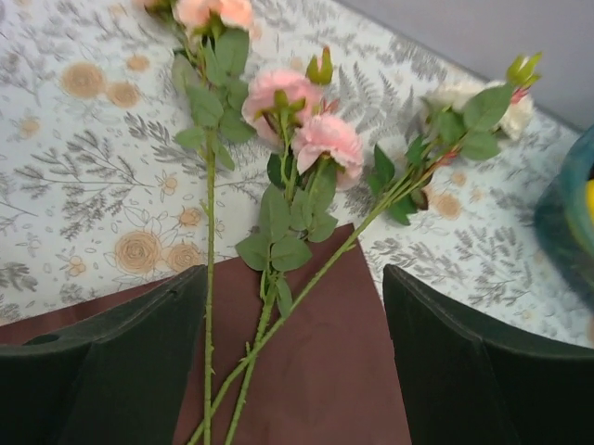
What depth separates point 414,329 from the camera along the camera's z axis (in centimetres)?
10.9

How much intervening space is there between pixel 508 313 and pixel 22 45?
1.843 feet

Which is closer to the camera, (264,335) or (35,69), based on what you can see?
(264,335)

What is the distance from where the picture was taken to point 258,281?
335 millimetres

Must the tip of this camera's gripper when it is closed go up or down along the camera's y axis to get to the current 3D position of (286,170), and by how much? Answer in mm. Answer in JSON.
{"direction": "up", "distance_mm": 74}

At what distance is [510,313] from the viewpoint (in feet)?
1.259

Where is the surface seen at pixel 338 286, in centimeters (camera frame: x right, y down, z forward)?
(3.9, 5.7, 35.1)

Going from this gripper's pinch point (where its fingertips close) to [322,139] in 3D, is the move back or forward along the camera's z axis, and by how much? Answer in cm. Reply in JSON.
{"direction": "forward", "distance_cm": 17.7}

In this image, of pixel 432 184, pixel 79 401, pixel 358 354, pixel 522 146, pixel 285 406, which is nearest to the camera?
pixel 79 401

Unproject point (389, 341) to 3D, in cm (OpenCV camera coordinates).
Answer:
(8.9, 11.1, 35.0)

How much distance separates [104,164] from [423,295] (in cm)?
32.9

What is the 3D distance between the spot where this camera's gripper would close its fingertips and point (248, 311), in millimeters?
192

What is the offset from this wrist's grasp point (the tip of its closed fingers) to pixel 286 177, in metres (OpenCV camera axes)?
(-0.009, -0.065, 0.195)

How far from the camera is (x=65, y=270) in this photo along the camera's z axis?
0.312 meters

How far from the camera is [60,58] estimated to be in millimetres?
357

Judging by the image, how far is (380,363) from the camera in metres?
0.344

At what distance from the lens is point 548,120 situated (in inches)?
18.11

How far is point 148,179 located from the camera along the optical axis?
13.58 inches

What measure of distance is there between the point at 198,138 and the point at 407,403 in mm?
287

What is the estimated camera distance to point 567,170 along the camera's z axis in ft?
1.151

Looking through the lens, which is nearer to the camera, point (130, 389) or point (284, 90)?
point (130, 389)

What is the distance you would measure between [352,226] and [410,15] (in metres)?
0.279

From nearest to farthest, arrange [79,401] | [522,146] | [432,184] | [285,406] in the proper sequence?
[79,401]
[285,406]
[432,184]
[522,146]

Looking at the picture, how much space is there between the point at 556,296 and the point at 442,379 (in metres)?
0.403

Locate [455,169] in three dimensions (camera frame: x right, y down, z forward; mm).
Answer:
(180, -66, 414)

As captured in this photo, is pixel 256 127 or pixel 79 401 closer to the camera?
pixel 79 401

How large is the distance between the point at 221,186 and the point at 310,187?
3.48 inches
